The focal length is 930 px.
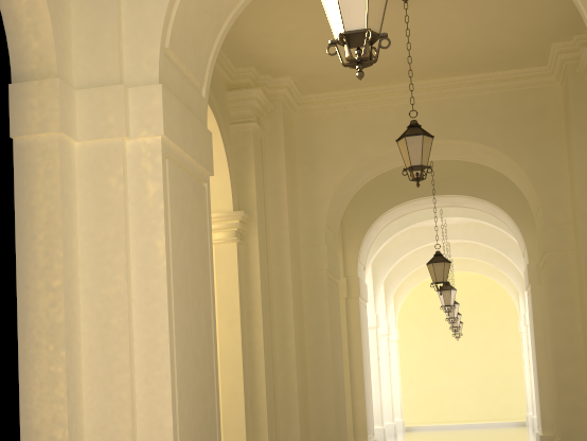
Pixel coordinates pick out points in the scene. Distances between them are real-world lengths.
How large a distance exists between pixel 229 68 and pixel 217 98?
0.73m

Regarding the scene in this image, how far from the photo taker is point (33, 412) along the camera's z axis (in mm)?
6970

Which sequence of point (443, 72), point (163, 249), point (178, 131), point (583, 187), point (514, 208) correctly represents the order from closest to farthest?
1. point (163, 249)
2. point (178, 131)
3. point (583, 187)
4. point (443, 72)
5. point (514, 208)

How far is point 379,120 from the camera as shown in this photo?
634 inches

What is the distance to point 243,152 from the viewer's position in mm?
14589

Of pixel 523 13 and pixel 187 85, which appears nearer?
pixel 187 85

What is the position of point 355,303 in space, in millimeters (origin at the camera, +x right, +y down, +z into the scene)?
(1346, 1814, 20124)

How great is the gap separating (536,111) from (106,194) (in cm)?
992

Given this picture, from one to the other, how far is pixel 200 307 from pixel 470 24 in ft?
23.9

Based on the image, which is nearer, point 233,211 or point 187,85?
point 187,85

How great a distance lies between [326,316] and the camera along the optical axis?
15.7 m

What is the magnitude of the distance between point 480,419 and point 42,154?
118ft

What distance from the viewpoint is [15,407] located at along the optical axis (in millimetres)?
6935

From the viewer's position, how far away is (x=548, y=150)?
15456mm

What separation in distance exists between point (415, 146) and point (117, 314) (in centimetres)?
587

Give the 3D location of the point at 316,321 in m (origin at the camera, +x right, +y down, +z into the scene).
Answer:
(0.39, 1.72, 15.67)

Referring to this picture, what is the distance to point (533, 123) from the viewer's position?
613 inches

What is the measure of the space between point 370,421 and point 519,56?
8.94m

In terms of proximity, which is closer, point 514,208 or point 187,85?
point 187,85

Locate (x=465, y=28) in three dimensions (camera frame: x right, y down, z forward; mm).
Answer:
(2474, -2744, 13755)

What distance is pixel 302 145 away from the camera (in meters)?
16.3

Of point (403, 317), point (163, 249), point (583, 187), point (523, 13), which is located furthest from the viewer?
point (403, 317)

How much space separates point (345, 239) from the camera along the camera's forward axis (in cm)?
2043
